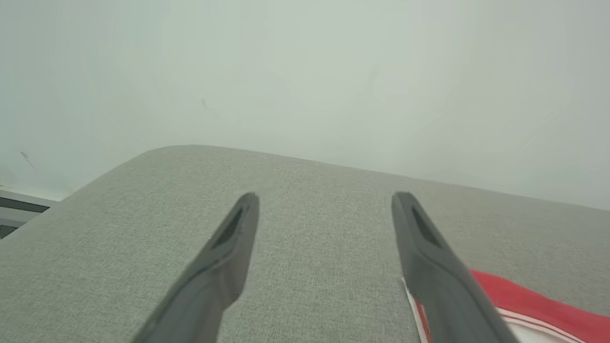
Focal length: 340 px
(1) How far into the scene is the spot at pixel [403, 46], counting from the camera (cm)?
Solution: 59.8
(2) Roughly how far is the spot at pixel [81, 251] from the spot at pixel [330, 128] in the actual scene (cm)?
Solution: 47.8
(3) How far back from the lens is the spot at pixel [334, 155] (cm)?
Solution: 69.1
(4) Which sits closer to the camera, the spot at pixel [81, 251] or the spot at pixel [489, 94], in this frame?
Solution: spot at pixel [81, 251]
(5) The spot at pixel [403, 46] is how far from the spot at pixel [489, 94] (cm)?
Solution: 18.3
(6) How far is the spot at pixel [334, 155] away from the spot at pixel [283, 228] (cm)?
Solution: 37.6
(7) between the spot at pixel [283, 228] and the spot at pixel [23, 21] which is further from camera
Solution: spot at pixel [23, 21]
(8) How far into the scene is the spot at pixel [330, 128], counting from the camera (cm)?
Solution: 67.3
